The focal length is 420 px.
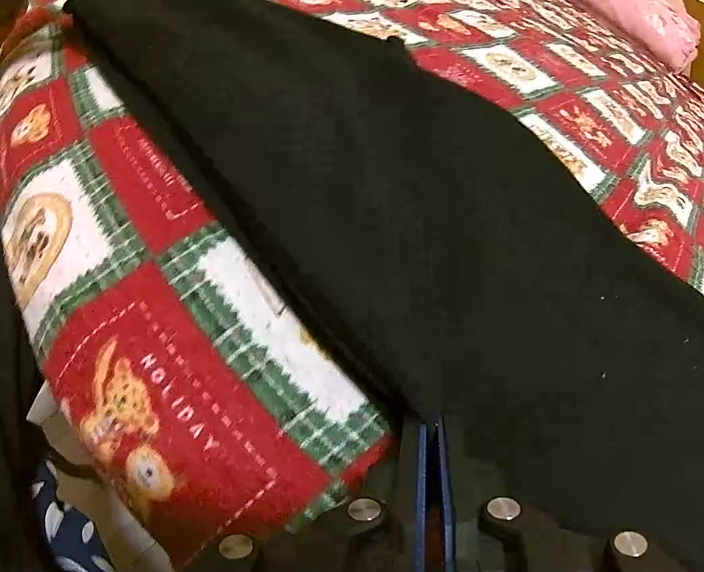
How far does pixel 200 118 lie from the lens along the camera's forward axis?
0.168m

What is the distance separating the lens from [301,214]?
5.82 inches

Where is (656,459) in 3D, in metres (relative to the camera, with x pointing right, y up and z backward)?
(0.107, -0.062, -0.109)

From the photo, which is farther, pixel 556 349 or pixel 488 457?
pixel 556 349

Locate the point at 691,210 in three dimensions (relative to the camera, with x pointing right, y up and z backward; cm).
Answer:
(29.5, 7.5, -27.1)

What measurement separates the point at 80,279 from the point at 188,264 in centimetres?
4.3

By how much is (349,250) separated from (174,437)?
0.084 m

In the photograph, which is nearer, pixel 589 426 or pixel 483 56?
pixel 589 426

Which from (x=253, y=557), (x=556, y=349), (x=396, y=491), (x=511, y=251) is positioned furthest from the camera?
(x=511, y=251)

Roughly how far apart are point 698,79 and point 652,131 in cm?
139.7

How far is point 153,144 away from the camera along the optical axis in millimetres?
166

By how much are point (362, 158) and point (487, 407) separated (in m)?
0.107

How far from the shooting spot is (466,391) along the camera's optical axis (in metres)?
0.122

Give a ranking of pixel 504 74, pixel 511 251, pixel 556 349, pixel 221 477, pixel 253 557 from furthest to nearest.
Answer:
pixel 504 74 → pixel 511 251 → pixel 556 349 → pixel 221 477 → pixel 253 557

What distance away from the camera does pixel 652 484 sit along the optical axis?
0.340ft

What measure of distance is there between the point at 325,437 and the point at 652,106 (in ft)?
2.071

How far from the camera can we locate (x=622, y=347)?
136 mm

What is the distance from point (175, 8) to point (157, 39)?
6.9 centimetres

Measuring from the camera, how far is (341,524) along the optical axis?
0.228ft

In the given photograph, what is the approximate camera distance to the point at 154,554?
0.087m

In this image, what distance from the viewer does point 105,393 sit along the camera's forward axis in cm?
10.8

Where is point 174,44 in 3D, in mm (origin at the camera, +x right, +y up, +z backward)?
(-113, 144, -201)
